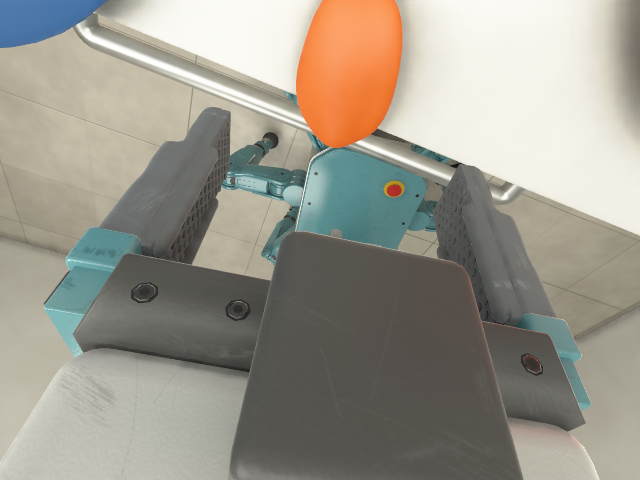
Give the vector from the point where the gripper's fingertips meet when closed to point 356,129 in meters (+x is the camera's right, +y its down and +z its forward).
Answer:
(0.013, -0.034, 0.060)

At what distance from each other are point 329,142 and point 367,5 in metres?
0.07

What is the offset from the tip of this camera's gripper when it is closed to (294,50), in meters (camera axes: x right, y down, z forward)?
(-0.024, -0.080, 0.057)

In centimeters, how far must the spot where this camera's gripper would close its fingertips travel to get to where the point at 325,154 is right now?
64.6

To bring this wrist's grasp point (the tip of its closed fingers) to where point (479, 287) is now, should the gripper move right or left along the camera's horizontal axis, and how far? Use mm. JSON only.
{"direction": "right", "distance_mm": 42}

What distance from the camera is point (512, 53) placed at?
203 mm

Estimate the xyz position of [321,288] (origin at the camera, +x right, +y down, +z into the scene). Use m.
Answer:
(0.000, 0.007, 0.049)

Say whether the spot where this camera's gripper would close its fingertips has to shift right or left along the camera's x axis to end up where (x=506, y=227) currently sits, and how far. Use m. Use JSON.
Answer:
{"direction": "right", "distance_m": 0.055}

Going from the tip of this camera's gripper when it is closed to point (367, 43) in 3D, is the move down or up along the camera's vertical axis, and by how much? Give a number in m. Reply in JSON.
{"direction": "up", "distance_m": 0.067}

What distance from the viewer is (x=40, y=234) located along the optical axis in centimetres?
147.2

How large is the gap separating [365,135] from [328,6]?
0.07 m

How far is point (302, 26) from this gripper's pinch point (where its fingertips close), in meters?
0.10

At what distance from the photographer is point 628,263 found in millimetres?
1288

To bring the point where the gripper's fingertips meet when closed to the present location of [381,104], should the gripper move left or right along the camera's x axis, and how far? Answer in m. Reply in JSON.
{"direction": "right", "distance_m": 0.026}

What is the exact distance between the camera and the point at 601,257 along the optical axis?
50.38 inches

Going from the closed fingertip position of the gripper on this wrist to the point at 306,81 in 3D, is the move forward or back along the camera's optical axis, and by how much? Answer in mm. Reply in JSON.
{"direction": "forward", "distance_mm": 51}

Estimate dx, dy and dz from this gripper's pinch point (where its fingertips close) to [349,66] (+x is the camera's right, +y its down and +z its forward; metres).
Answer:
(0.007, -0.058, 0.032)

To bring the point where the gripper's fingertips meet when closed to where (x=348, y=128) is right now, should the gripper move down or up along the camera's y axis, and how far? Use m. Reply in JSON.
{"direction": "up", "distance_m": 0.034}

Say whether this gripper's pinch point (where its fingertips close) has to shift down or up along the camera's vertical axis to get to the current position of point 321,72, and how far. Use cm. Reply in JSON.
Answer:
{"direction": "up", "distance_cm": 5.9}

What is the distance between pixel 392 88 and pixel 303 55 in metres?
0.05
